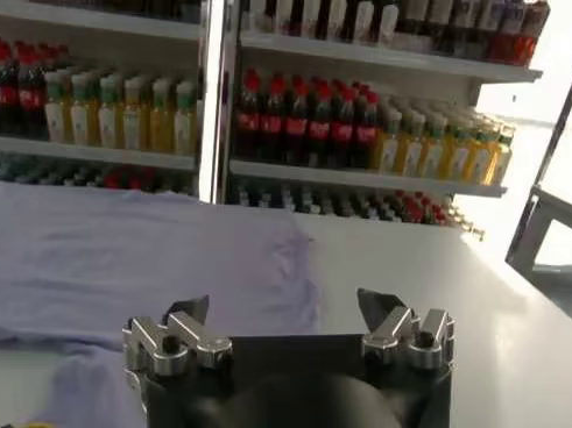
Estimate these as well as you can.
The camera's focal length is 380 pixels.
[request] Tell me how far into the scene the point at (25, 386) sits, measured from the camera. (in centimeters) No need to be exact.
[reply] around 29 cm
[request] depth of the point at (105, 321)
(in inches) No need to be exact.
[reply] around 14 in
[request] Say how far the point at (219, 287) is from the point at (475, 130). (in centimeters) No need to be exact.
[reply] around 97 cm
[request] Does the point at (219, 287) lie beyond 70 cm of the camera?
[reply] no
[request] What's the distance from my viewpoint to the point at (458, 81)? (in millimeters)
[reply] around 1314 mm
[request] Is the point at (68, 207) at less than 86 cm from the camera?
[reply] yes
